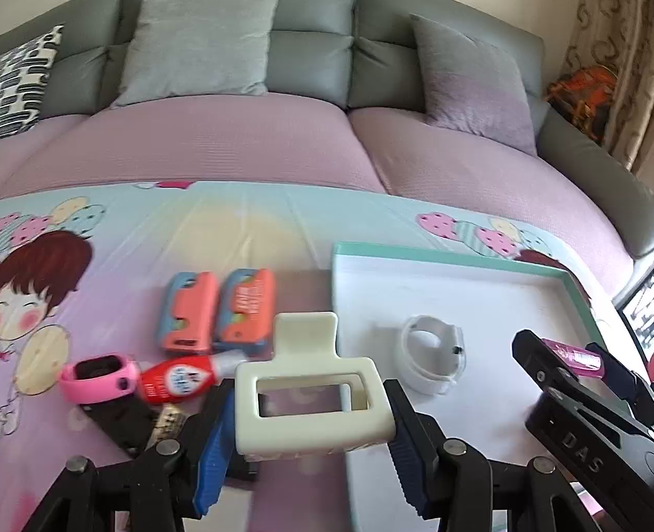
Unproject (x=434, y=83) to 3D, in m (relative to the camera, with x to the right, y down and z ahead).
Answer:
(0.293, -0.501, 0.727)

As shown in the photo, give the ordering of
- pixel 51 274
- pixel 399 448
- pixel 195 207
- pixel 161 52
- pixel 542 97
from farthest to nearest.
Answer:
pixel 542 97 > pixel 161 52 > pixel 195 207 > pixel 51 274 > pixel 399 448

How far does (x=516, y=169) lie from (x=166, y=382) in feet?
2.547

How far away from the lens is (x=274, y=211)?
1.111 ft

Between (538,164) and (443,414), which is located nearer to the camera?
(443,414)

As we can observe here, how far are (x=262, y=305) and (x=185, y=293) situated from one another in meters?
0.060

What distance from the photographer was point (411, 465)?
0.243 feet

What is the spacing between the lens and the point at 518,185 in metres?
0.558

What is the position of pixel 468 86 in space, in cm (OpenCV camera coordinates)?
(39.2, -50.5, 71.6)

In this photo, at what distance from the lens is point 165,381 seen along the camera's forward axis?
6.78 inches

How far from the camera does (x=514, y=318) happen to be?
276 millimetres

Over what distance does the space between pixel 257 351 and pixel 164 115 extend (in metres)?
0.579

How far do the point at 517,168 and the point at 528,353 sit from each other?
67.0cm

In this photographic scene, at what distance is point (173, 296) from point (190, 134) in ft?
1.279

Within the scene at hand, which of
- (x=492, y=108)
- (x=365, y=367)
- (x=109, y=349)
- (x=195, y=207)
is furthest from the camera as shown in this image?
(x=492, y=108)

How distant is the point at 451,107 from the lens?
2.376ft

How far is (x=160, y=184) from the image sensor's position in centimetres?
36.0

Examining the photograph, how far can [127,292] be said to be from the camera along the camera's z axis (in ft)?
0.757

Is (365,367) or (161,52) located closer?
(365,367)

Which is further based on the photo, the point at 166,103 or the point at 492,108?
the point at 492,108

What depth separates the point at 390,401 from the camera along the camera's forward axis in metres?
0.099

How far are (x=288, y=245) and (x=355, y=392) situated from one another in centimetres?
21.2

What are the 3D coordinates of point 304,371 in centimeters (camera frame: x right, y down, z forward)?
(-0.8, 3.6, 10.5)
